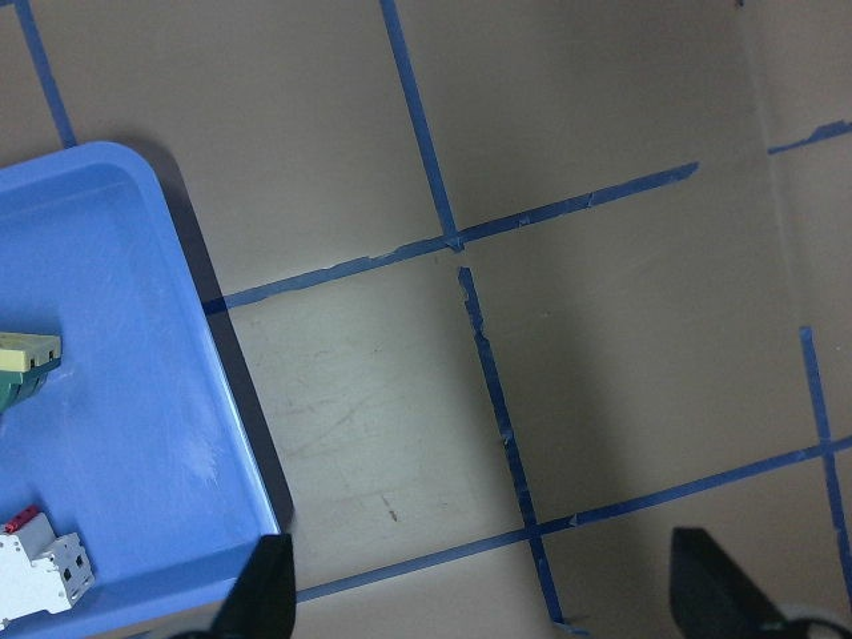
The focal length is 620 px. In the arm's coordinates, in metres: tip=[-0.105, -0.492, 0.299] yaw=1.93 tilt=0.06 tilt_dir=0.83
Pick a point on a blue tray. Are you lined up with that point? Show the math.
Blue tray: at (131, 451)
Where the gripper would land: (435, 335)
Offset right in the image ≈ -0.232 m
Offset up in the image ≈ -0.085 m
Image right, in the arm's axes = (cos(yaw), sin(yaw)) = (cos(1.93), sin(1.93)) = (-0.352, 0.936)
Image up, in the arm's axes = (-sin(yaw), cos(yaw)) = (-0.936, -0.352)
Move = offset right * image right + offset up * image up = -0.232 * (-0.352, 0.936) + (-0.085) * (-0.936, -0.352) = (0.161, -0.187) m
Goal = tip + move = (-0.105, -0.492) + (0.161, -0.187) = (0.056, -0.679) m
Length of the move = sqrt(0.161^2 + (-0.187)^2) = 0.247 m
Lined up (within 0.02 m)? 0.247 >= 0.02, so no
